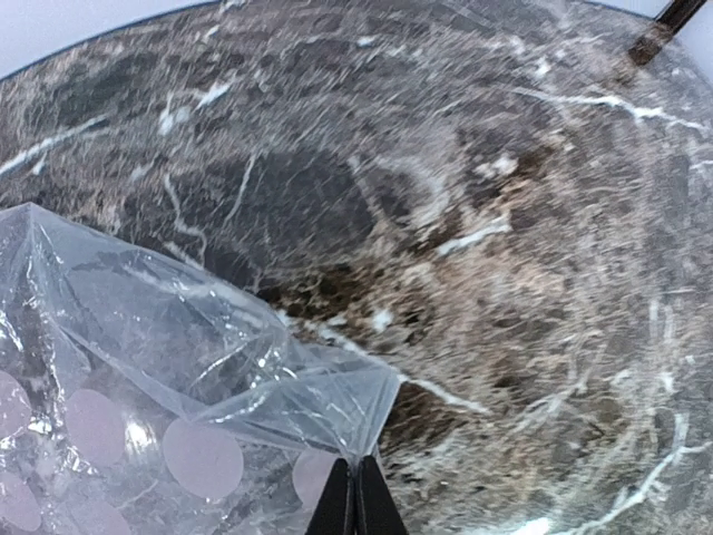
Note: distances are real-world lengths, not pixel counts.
The distance from the spot at pixel column 328, row 225 to the spot at pixel column 390, row 241 is 2.8 cm.
Seen from the camera, the spot at pixel column 175, row 339 lies at a depth of 14.0 cm.
Of the spot at pixel column 407, row 410 and the spot at pixel column 348, row 168, the lower depth value goes to the spot at pixel column 407, row 410.
